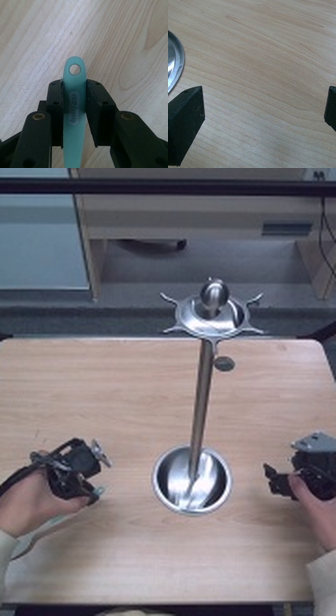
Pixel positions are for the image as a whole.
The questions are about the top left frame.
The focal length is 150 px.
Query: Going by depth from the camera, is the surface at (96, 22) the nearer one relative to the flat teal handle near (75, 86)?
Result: no
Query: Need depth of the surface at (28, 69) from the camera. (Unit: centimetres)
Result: approx. 13.2 centimetres
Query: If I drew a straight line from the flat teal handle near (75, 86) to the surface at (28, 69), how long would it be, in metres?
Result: approx. 0.055 metres
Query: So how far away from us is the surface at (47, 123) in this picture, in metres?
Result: approx. 0.064 metres
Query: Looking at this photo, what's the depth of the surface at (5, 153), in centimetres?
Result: approx. 5.7 centimetres
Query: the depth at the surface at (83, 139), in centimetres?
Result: approx. 11.5 centimetres
